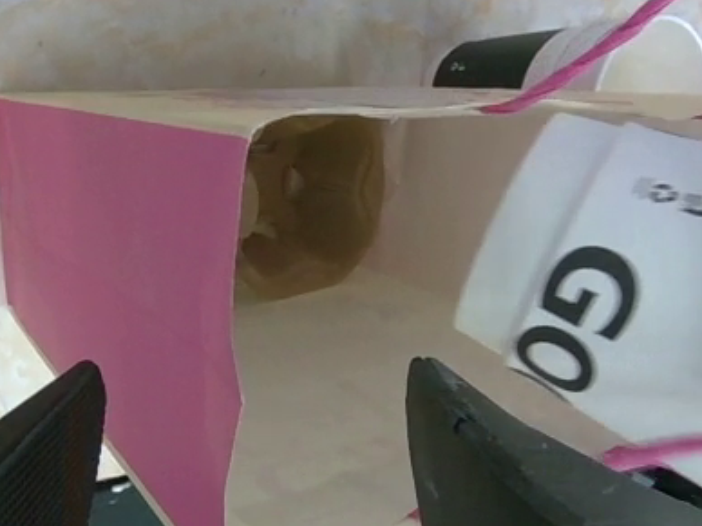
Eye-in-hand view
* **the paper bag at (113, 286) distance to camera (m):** 0.211
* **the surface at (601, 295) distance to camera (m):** 0.173
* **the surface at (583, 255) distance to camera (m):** 0.176
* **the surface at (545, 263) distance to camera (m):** 0.181
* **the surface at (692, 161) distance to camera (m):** 0.172
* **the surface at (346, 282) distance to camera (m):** 0.456
